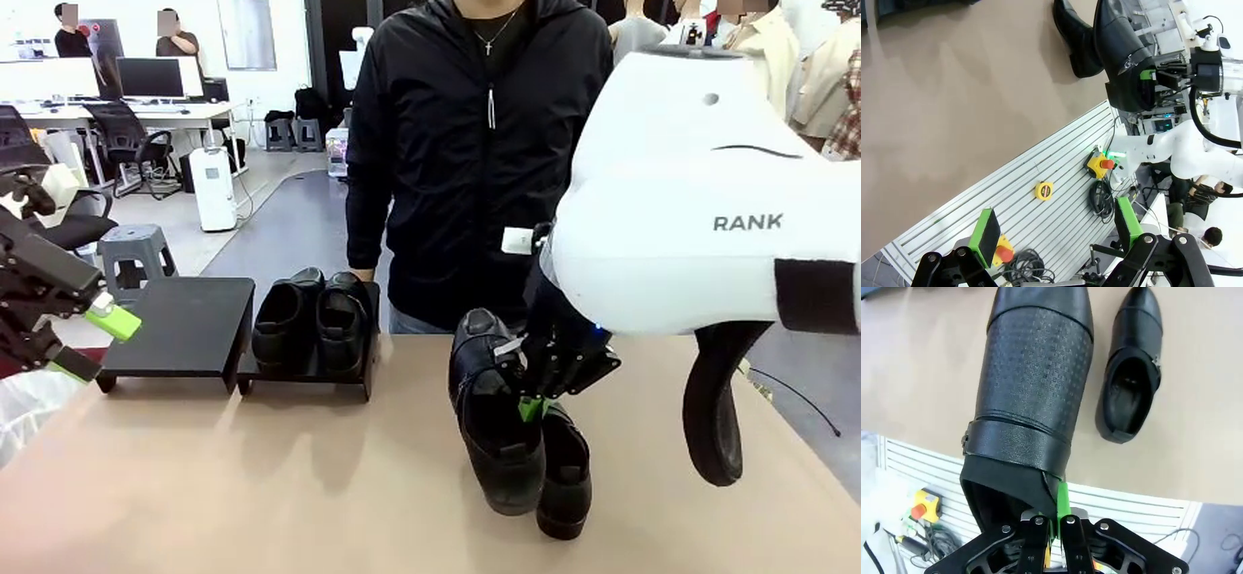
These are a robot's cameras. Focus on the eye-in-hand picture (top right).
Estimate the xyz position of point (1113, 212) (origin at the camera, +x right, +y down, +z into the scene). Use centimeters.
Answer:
(27.1, 29.4, 92.5)

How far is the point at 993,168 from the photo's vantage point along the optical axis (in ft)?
1.47

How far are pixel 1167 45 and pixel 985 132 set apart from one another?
13.232ft

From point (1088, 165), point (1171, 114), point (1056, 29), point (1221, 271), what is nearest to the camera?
point (1221, 271)

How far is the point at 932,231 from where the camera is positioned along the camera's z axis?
18.56 inches

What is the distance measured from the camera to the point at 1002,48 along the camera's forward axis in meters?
0.46

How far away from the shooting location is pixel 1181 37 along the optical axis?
177.2 cm

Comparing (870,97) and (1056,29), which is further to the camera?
(1056,29)

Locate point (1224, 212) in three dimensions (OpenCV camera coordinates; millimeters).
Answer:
(2651, 1014, 2513)

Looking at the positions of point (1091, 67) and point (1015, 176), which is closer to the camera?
point (1091, 67)

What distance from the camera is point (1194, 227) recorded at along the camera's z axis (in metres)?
2.60

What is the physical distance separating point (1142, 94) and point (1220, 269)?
0.49 metres

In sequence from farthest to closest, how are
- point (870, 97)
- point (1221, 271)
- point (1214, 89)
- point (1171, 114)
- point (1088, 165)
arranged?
point (1171, 114) → point (1088, 165) → point (1221, 271) → point (1214, 89) → point (870, 97)

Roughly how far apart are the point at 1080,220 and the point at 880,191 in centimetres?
71.5

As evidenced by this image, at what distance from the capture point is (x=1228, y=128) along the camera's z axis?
2340 millimetres

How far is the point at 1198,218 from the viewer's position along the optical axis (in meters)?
2.64

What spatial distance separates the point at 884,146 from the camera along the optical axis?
0.30 meters

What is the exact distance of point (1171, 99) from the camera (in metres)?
2.49

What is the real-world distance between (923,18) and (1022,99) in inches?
11.76

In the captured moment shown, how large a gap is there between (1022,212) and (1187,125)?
0.68m

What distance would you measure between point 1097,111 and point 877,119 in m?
0.79

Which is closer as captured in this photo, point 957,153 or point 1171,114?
point 957,153

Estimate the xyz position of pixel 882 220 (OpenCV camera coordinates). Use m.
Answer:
(-0.310, 0.132, 0.288)
